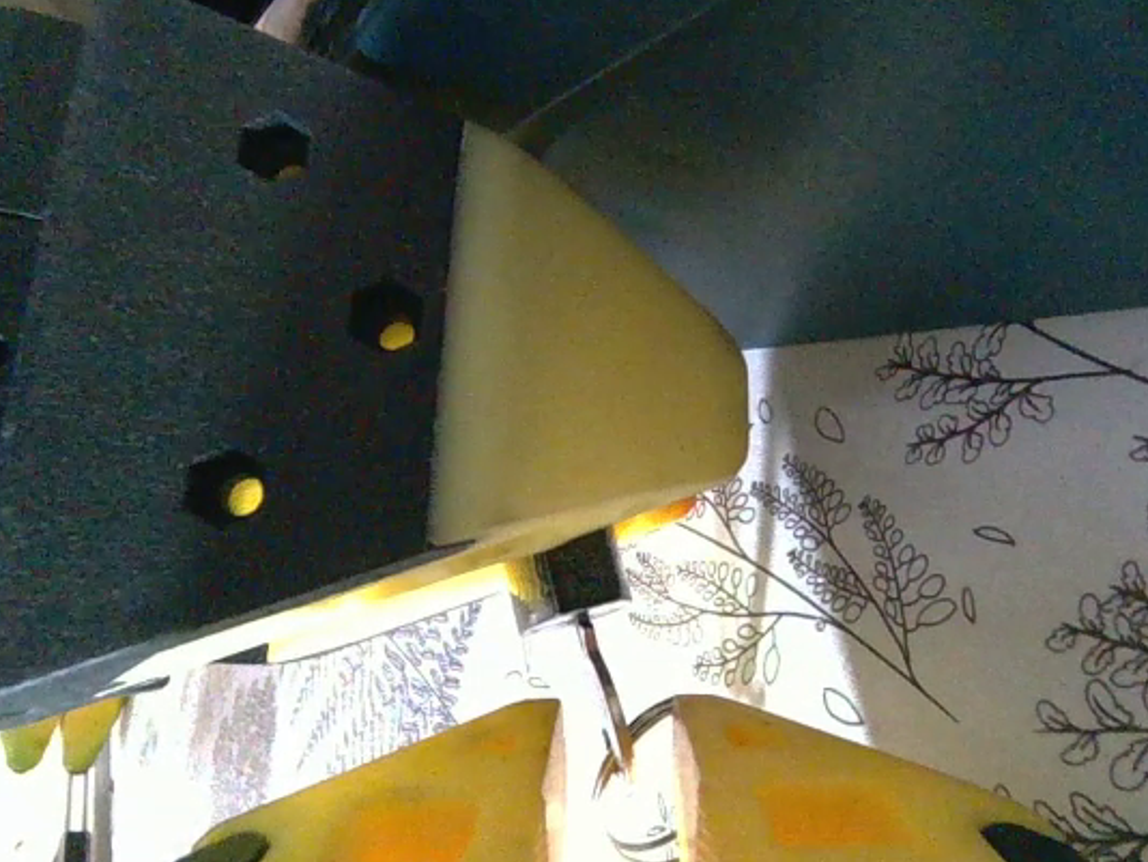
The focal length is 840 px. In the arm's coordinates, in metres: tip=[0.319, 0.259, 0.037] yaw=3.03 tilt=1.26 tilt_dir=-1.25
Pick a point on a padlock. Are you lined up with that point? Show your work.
Padlock: pixel (577, 581)
Spot straight below the gripper: (618, 738)
Gap right in the picture ≈ 0.012 m (measured in the arm's xy plane; from this camera angle, the point appears left of the landing spot)
Gap up in the picture ≈ 0.010 m
Picture right, in the arm's axes = (cos(yaw), sin(yaw)) = (cos(3.03), sin(3.03)) = (-0.994, 0.111)
Picture up, in the arm's axes = (-sin(yaw), cos(yaw)) = (-0.111, -0.994)
Move = gap right × picture right + gap up × picture up = 0.012 × (-0.994, 0.111) + 0.010 × (-0.111, -0.994) = (-0.013, -0.009) m
Target = tip + move = (0.319, 0.259) + (-0.013, -0.009) = (0.306, 0.250) m
Length of the move = √((-0.013)² + (-0.009)²) = 0.016 m
Lined up (within 0.02 m)? 0.016 < 0.02, so yes
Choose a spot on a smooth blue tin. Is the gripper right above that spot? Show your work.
Smooth blue tin: pixel (946, 119)
Spot straight below the gripper: (618, 738)
Gap right in the picture ≈ 0.061 m
Gap up in the picture ≈ 0.033 m
Picture right, in the arm's axes = (cos(yaw), sin(yaw)) = (cos(3.03), sin(3.03)) = (-0.994, 0.111)
Picture up, in the arm's axes = (-sin(yaw), cos(yaw)) = (-0.111, -0.994)
Move = gap right × picture right + gap up × picture up = 0.061 × (-0.994, 0.111) + 0.033 × (-0.111, -0.994) = (-0.064, -0.026) m
Target = tip + move = (0.319, 0.259) + (-0.064, -0.026) = (0.255, 0.233) m
Length of the move = √((-0.064)² + (-0.026)²) = 0.069 m
Lined up (within 0.02 m)? 0.069 ≥ 0.02, so no
